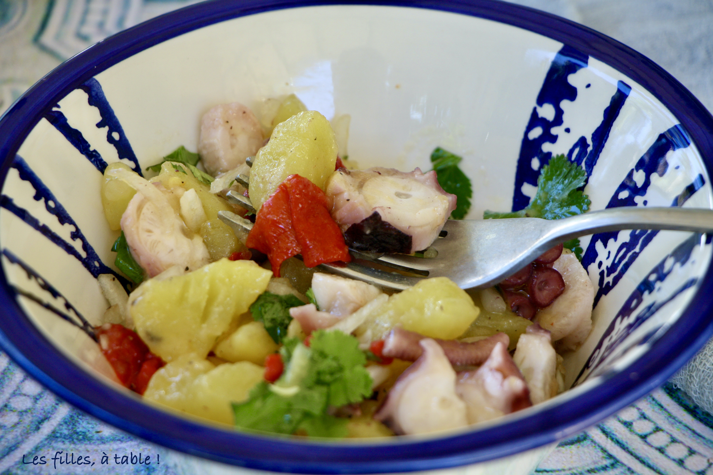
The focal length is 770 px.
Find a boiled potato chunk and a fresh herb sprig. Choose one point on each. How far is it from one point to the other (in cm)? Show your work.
Boiled potato chunk: at (195, 305), depth ~ 19.3 cm
Fresh herb sprig: at (310, 389), depth ~ 16.9 cm
Offset across the image ~ 3.4 cm
Depth offset = 19.3 - 16.9 = 2.4 cm
Total distance = sqrt(offset across the image**2 + depth offset**2) = sqrt(3.4**2 + 2.4**2) = 4.2 cm
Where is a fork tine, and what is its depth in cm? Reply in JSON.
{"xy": [389, 263], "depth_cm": 22.5}
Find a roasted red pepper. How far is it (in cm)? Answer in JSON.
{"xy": [297, 226], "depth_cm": 21.3}
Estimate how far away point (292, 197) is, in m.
0.212
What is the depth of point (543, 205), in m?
0.242
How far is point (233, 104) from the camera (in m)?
0.258
